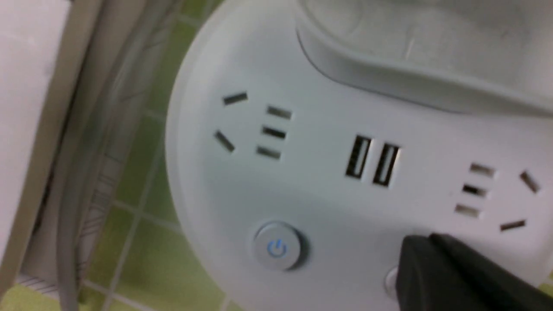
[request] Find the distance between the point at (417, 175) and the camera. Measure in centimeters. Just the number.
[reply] 11.9
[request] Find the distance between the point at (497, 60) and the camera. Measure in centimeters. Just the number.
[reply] 11.6
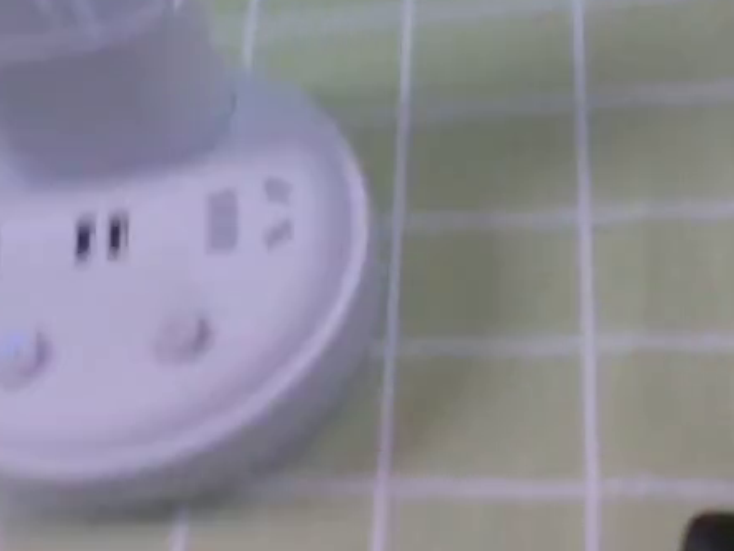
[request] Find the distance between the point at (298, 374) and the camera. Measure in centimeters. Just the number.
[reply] 34.8
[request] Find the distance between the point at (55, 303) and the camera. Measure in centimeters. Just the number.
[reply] 36.4
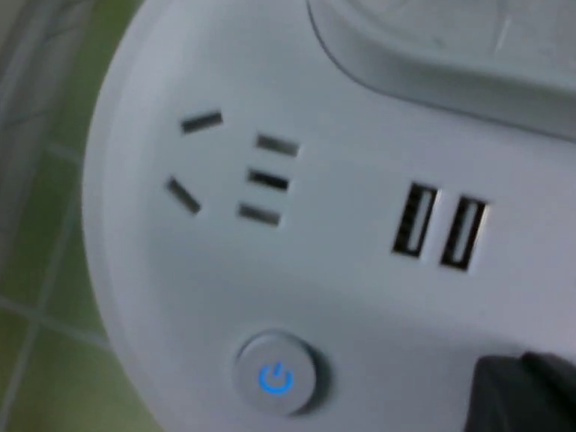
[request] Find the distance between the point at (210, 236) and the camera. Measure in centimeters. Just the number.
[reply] 12.4
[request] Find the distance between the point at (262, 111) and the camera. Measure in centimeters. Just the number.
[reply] 12.1
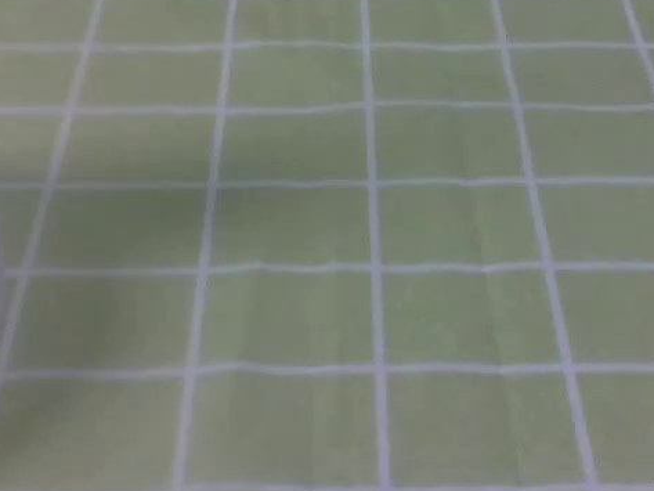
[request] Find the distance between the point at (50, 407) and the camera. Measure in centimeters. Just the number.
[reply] 31.3
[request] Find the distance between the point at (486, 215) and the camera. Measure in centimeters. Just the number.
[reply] 37.0
